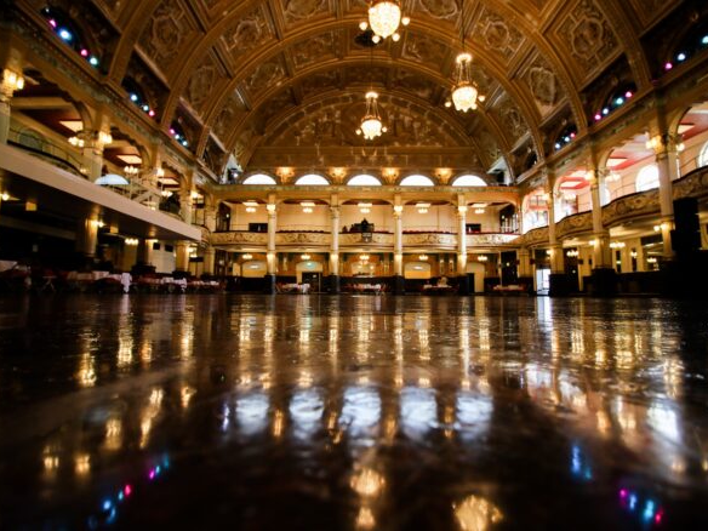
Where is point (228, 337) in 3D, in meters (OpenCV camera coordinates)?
(-0.45, 0.26, 1.30)

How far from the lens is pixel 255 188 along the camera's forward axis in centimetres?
2403

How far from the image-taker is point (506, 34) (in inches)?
704

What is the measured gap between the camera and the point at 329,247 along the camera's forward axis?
24008 millimetres

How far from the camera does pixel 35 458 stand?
30 cm

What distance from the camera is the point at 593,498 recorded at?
249mm

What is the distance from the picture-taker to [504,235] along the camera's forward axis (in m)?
23.4

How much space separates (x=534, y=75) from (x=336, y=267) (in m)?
15.0

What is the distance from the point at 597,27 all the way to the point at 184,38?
679 inches

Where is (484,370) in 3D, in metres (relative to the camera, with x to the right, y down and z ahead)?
(0.27, 0.22, 0.76)

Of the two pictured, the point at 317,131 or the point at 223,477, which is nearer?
the point at 223,477

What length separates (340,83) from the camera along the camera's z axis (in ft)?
80.5

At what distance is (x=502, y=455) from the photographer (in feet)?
1.08

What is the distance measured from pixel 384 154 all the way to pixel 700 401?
26.7m

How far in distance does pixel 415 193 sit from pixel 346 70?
9.18m

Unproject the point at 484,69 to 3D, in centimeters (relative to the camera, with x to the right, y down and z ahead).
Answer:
(734, -1102, 2048)

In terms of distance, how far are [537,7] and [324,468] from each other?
68.7 feet

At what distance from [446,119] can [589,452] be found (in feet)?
92.2

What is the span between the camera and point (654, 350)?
3.39 ft

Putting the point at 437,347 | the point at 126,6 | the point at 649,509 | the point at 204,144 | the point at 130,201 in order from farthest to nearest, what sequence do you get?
the point at 204,144
the point at 126,6
the point at 130,201
the point at 437,347
the point at 649,509

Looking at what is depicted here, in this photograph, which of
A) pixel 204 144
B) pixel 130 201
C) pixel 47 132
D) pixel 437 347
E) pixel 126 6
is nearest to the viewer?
pixel 437 347

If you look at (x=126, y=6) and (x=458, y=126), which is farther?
(x=458, y=126)

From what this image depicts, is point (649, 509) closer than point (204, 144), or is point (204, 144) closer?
point (649, 509)
